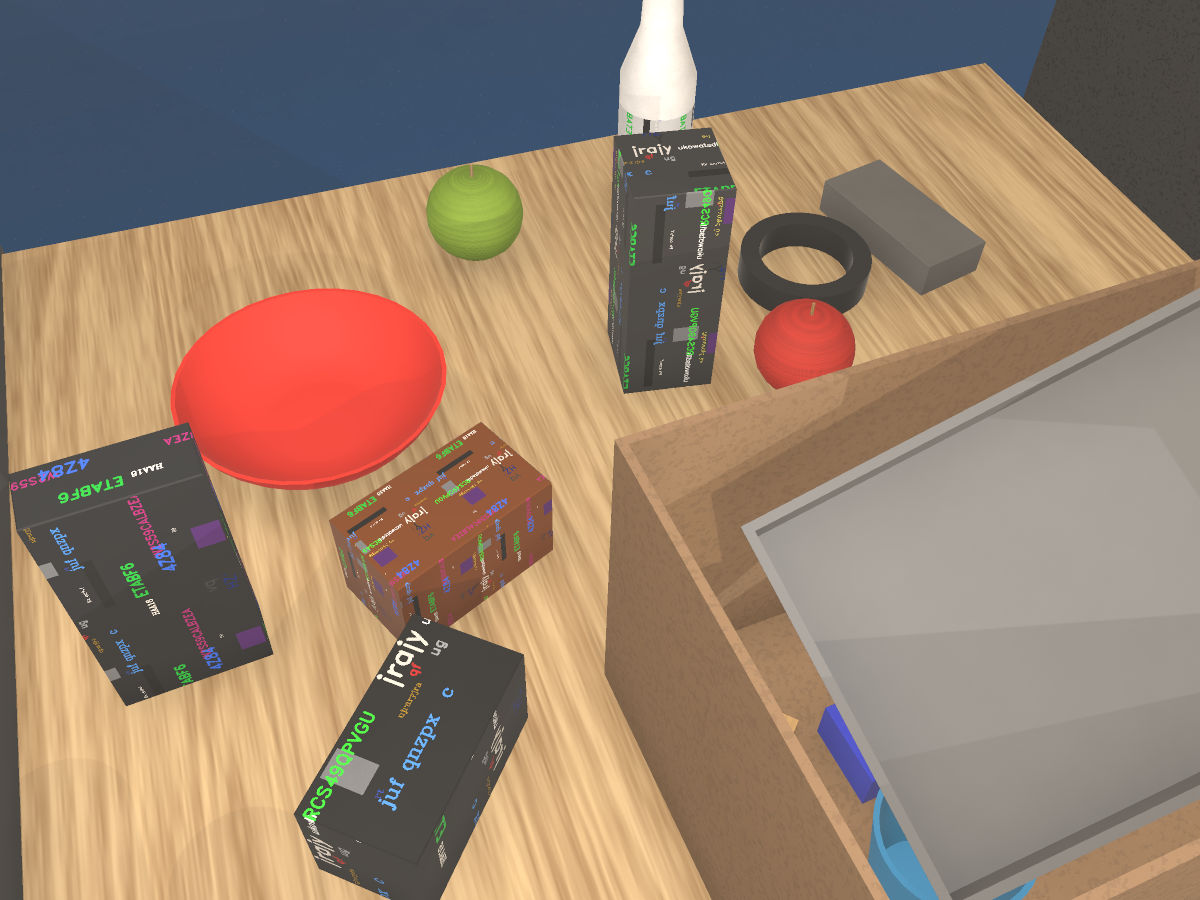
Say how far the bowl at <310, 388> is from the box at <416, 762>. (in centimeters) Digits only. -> 35.6
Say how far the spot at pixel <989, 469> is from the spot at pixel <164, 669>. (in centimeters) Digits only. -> 47.6
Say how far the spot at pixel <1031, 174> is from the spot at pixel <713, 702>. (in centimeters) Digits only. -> 73.2
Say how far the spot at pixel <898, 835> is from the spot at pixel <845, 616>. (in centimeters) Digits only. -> 14.9
